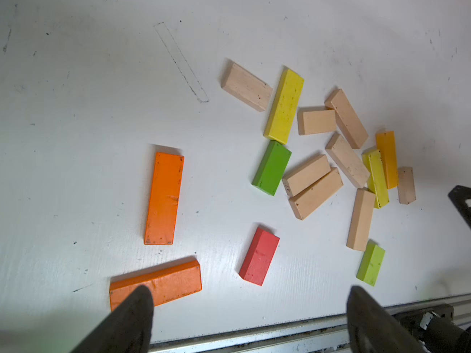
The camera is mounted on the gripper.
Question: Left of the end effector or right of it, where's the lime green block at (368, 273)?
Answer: right

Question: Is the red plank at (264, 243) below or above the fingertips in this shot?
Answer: above

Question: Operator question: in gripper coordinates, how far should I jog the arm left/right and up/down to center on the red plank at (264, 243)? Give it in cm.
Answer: 1.9 centimetres right and 13.3 centimetres down

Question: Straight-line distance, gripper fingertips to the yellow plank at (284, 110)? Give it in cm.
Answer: 24.8 centimetres

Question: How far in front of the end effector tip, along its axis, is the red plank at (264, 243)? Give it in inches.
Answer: 6.4 inches

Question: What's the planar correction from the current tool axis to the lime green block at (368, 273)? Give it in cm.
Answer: 19.0 centimetres right and 23.6 centimetres down

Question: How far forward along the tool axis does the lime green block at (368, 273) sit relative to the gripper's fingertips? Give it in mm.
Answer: 207 millimetres

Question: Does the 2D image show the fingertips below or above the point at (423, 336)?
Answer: above

